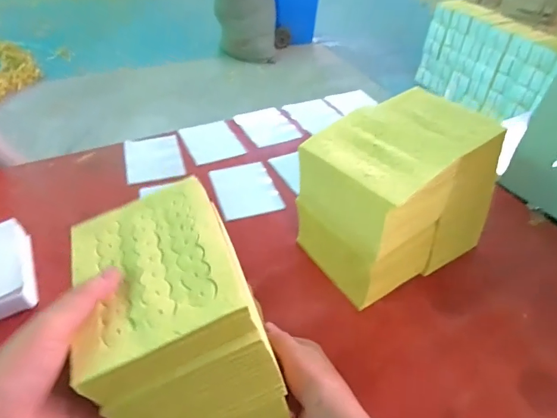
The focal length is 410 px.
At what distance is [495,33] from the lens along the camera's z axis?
226.0cm

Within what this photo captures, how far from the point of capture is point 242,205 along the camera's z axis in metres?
0.732

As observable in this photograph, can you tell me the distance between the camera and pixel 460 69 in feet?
8.299

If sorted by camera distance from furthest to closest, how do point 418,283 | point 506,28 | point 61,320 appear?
point 506,28
point 418,283
point 61,320

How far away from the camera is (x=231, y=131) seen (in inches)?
35.75

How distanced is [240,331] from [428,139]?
359 millimetres

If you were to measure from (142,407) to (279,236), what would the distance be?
39.9cm

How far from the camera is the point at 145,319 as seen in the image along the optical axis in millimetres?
287

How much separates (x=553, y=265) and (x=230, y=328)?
1.851ft

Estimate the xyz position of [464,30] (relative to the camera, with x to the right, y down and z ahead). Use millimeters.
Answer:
(1113, -1067, 2442)

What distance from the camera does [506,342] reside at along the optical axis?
53.2 cm

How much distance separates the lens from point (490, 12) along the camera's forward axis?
2425 mm

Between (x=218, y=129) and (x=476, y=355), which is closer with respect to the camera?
(x=476, y=355)

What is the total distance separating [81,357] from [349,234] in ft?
1.112

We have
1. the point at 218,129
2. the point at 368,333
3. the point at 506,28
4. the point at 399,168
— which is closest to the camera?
the point at 399,168

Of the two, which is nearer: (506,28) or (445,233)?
(445,233)

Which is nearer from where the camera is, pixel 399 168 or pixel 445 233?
pixel 399 168

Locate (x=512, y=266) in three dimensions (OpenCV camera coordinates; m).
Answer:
(0.359, 0.088, 0.626)

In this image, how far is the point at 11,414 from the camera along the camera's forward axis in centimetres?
24.2

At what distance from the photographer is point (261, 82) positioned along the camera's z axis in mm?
2722

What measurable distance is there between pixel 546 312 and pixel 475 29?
2296 millimetres

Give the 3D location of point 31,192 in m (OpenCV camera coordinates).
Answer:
(-0.471, -0.032, 0.777)

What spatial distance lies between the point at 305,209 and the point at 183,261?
0.996 feet
